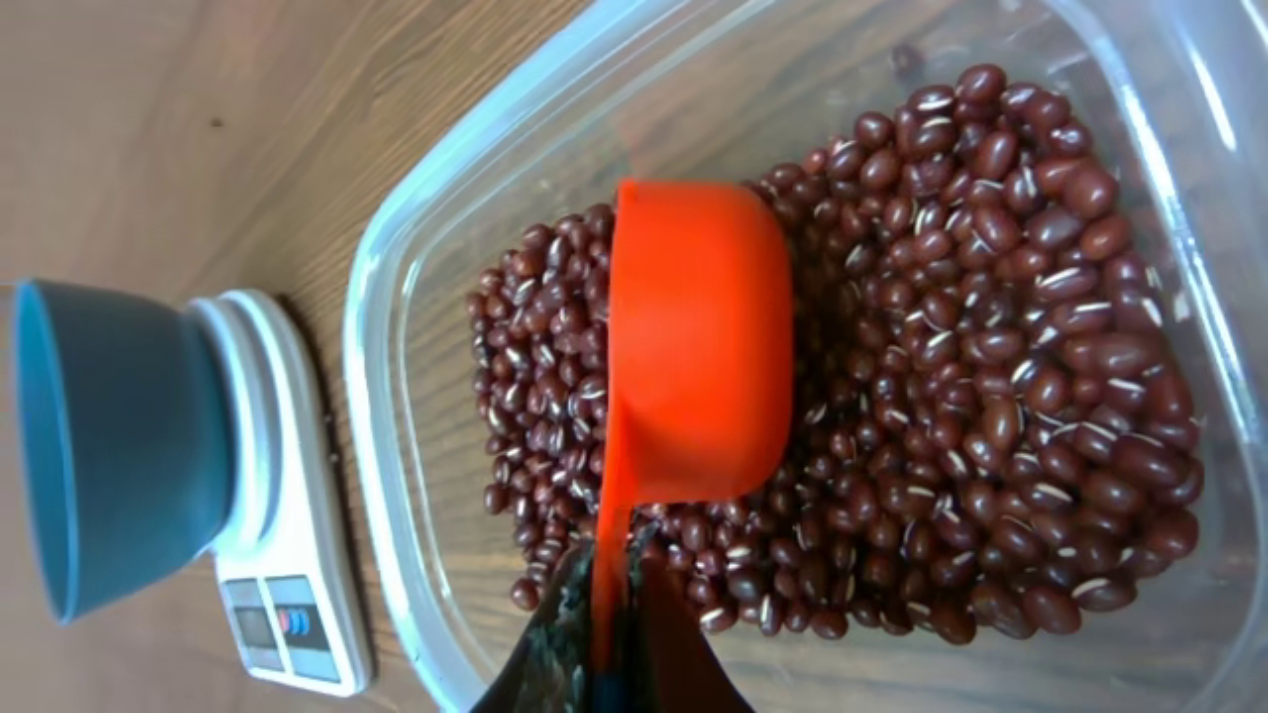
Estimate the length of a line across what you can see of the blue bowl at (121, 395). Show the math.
Physical size ≈ 13.8 cm
Edges: (107, 292), (144, 585)
Apparent size = √((144 - 107)² + (585 - 292)²) = 295 px
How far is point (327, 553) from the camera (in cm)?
30.8
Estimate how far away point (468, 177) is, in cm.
12.0
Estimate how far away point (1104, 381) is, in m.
0.091
